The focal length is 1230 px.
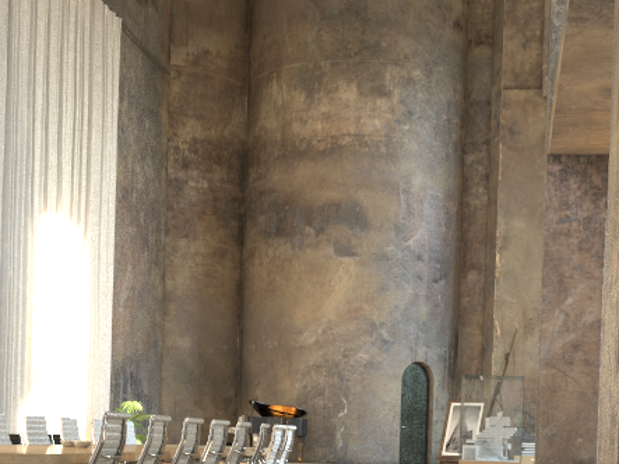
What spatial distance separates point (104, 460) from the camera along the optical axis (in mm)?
7453

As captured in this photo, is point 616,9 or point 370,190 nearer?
point 616,9

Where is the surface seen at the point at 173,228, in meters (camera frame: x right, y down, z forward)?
(-3.01, -0.04, 27.82)

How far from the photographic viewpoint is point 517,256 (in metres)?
19.7

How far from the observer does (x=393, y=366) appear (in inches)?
1043

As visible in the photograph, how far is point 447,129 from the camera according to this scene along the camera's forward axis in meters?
28.0

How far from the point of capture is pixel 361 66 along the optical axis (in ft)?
90.0

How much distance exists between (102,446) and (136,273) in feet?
60.5

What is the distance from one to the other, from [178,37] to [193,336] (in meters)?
6.60

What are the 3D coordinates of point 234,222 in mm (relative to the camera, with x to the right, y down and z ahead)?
(-1736, -172, 28822)

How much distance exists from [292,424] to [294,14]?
9086 millimetres

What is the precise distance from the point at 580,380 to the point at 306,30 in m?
16.7

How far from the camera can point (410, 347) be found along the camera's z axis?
26717 mm

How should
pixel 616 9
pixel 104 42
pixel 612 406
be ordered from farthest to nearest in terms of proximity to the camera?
pixel 104 42 → pixel 616 9 → pixel 612 406

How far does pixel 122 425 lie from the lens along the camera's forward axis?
765cm

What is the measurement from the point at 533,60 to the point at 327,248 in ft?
25.8

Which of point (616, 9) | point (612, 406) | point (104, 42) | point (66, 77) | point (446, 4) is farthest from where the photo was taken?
point (446, 4)

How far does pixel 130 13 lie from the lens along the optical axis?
2559cm

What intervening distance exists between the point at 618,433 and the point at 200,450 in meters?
5.92

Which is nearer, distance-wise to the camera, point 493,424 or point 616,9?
point 616,9

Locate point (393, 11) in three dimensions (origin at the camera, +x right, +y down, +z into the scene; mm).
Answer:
(1795, -4593, 27673)

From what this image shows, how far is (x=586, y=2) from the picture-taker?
339 inches
